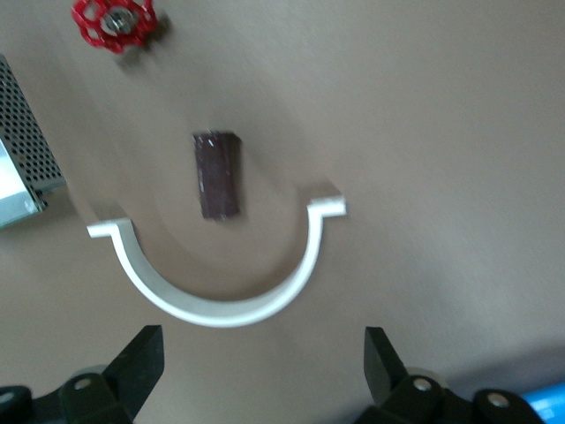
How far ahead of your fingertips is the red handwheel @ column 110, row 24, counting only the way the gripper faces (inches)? About 2.7 in along the axis.
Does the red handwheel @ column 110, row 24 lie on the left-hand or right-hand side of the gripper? That's left.
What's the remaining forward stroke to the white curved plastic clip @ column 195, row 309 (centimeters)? That'd be 11.3 cm.
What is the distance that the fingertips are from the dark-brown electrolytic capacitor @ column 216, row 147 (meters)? 0.138 m from the fingertips.
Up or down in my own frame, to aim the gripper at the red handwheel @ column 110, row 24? To aim directly at the red handwheel @ column 110, row 24, the end effector must shift, in its own frame, up.
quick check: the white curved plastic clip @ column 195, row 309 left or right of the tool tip Left, as far as I can tell.
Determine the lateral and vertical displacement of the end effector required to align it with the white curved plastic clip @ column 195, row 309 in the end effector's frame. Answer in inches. Go 2.5 in to the left and 1.0 in down.
